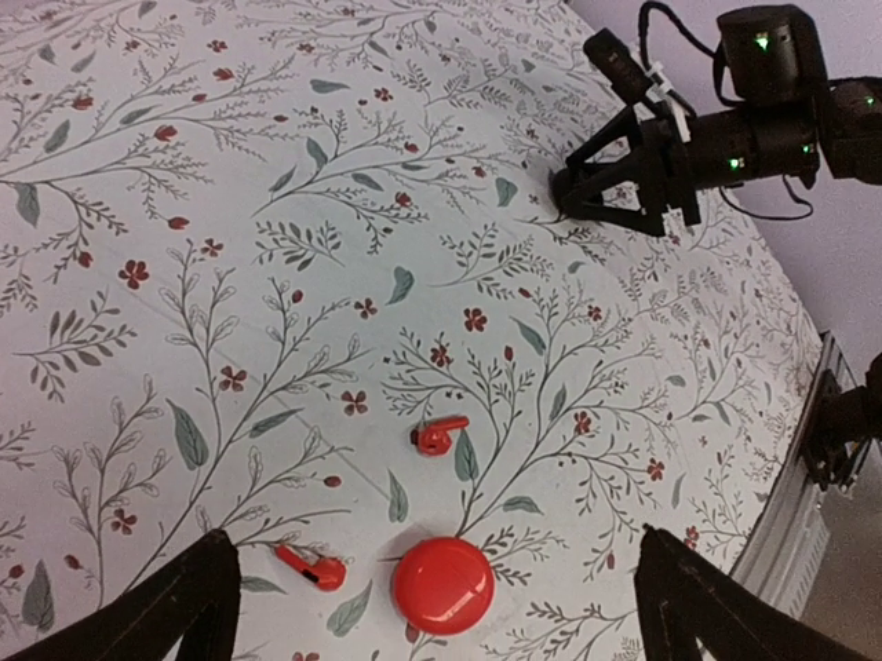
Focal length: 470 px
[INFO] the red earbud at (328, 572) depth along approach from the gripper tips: 2in.
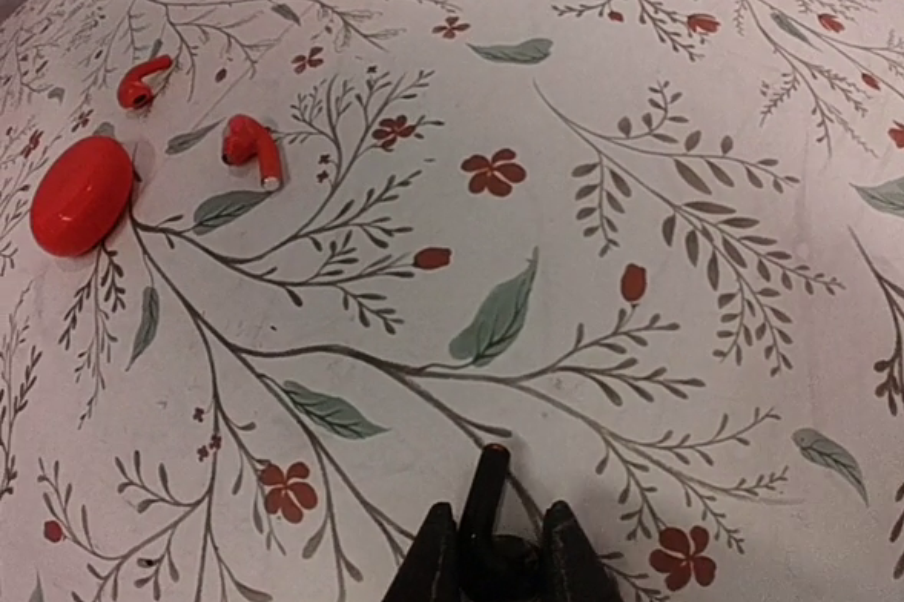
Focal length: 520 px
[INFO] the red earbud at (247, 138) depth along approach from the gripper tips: 3in.
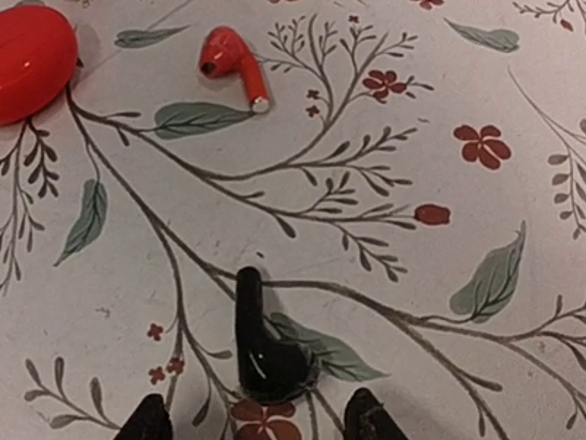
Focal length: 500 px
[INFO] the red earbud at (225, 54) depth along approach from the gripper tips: 3in.
